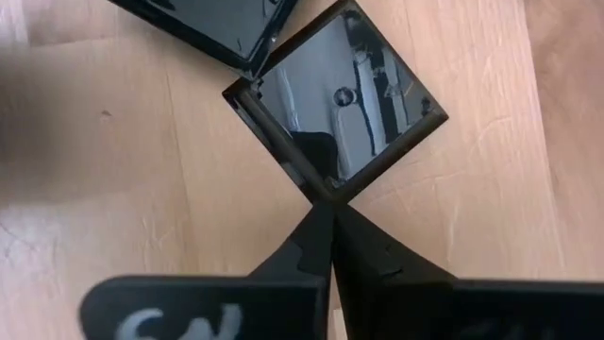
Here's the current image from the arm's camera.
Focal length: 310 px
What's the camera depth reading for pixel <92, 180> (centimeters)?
roughly 11.5 cm
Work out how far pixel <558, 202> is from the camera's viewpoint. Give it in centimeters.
roughly 12.2 cm
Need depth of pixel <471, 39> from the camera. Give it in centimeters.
roughly 12.1 cm
